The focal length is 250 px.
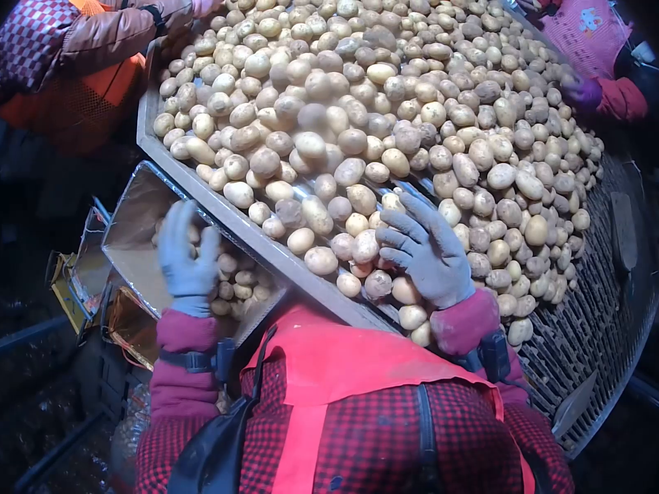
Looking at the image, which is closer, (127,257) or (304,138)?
(304,138)

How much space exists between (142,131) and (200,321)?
1.298 feet

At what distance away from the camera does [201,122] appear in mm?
357

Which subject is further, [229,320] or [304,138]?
[229,320]

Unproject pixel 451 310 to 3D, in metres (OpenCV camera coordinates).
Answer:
(0.162, 0.084, 0.301)

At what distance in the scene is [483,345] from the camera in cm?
26.6

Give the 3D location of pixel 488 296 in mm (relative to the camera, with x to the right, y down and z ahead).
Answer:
(209, 64, 280)

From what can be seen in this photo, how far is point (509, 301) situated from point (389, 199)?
0.910 ft

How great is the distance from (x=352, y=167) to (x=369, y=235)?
0.112m

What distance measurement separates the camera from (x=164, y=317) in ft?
0.940

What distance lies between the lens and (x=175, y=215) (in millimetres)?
304

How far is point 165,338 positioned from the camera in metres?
0.282

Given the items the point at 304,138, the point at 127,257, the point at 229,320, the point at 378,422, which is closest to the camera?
the point at 378,422

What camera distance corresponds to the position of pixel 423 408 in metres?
0.146

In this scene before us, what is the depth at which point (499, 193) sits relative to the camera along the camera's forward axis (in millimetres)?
352

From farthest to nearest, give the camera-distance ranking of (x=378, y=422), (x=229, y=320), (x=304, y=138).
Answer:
(x=229, y=320) > (x=304, y=138) > (x=378, y=422)

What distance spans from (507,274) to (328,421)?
0.378 meters

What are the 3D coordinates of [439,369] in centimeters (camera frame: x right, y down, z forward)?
(9.9, 10.8, 19.2)

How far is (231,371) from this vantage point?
0.432 meters

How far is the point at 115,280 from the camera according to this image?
0.498 meters

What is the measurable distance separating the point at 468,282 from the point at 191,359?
1.278 ft

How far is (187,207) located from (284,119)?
0.663 ft
